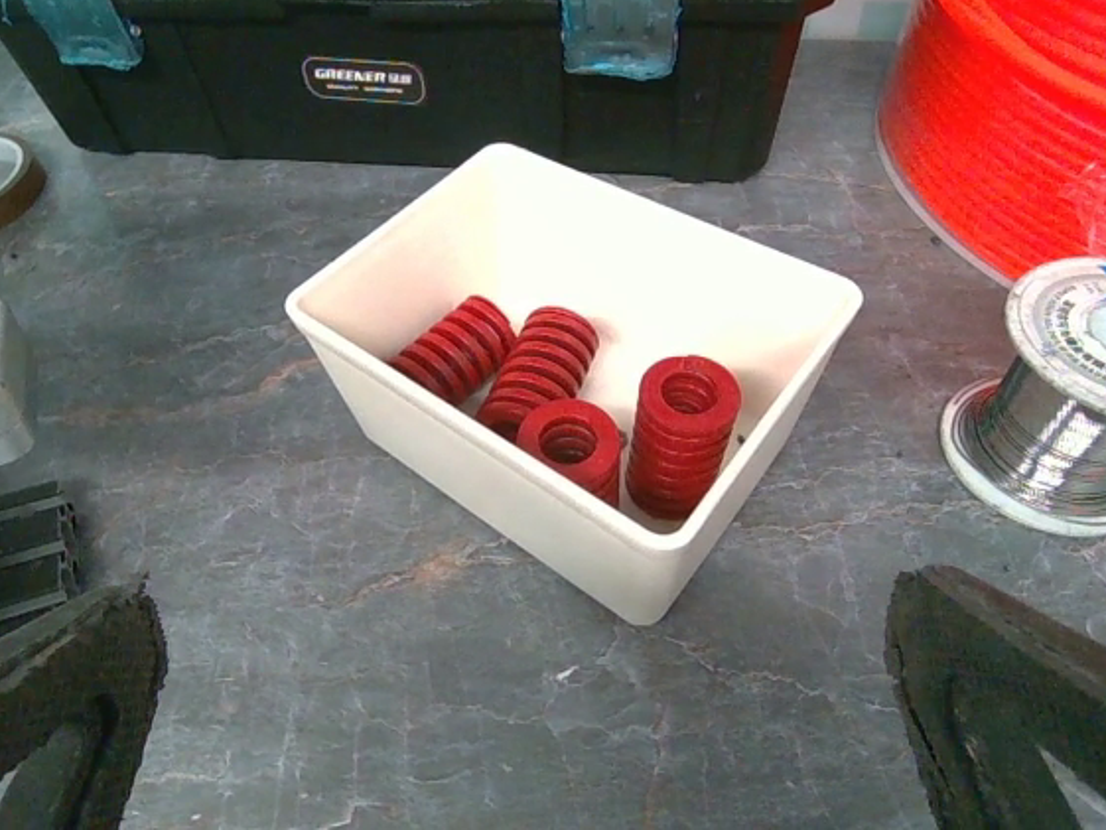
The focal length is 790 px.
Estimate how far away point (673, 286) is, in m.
0.276
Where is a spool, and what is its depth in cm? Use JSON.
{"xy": [1037, 440], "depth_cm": 24.1}
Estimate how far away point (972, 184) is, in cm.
31.8
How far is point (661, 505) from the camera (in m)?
0.254
